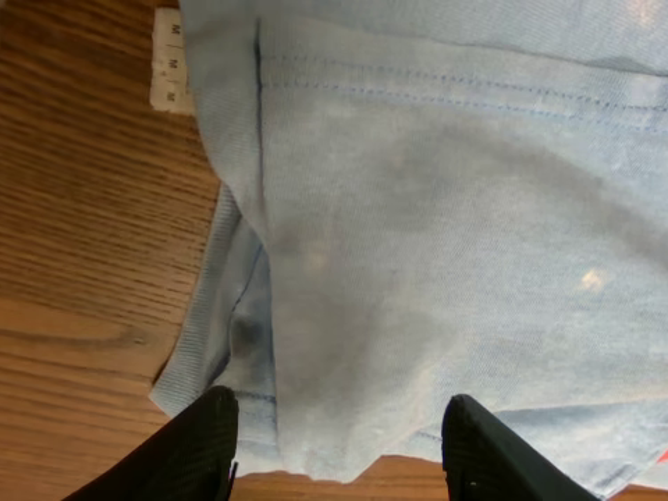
is the surface at (446, 46) nearer to camera compared to the surface at (178, 459) no
distance from camera to the surface at (85, 109)? (in cm) 13 cm
is the surface at (227, 212) further away than 20 cm from cam no
What is the true 3D distance from the surface at (498, 120) to the surface at (227, 212)? (in cm) 9 cm
How far are the surface at (85, 109) and the surface at (436, 237) from each other? (in cm) 11 cm
How far off is the surface at (498, 120) from whoever took this picture? (in cm) 13 cm
What depth does the camera see the surface at (277, 202) at? (in cm) 14 cm
